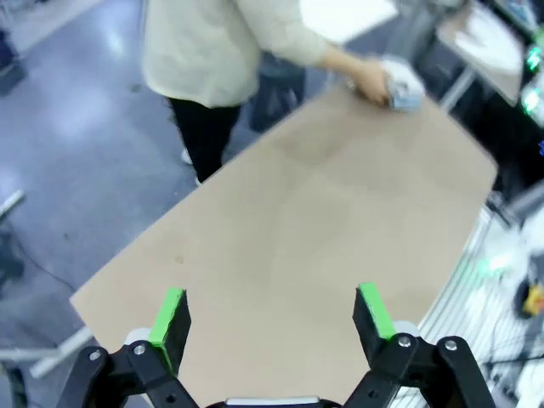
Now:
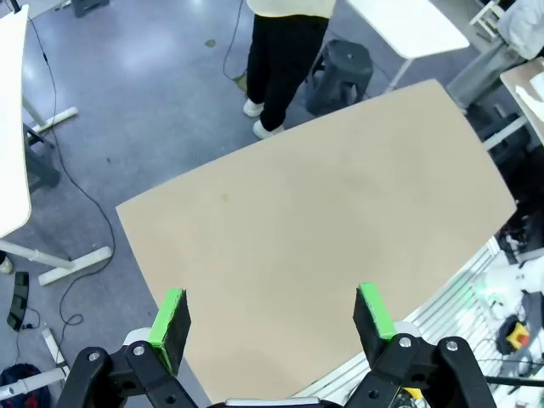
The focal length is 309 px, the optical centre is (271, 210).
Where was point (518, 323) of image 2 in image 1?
[531, 288]
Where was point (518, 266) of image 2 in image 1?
[517, 229]
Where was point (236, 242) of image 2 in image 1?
[203, 308]
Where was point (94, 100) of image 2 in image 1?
[38, 177]
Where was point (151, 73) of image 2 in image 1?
[86, 134]
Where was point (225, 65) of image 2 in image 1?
[155, 106]
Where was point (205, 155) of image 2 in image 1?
[160, 205]
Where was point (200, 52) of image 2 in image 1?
[129, 101]
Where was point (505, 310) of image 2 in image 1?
[514, 280]
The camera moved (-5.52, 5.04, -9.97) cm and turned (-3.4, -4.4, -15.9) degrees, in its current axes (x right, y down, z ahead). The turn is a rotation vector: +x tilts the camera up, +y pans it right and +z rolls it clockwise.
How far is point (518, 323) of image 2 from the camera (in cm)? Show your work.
Match in image 1: (531, 288)
Lens distortion: too large to triangulate
Depth ≈ 86.8 cm
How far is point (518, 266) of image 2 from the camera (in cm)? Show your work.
Match in image 1: (517, 229)
Lens distortion: too large to triangulate
Depth ≈ 80.8 cm
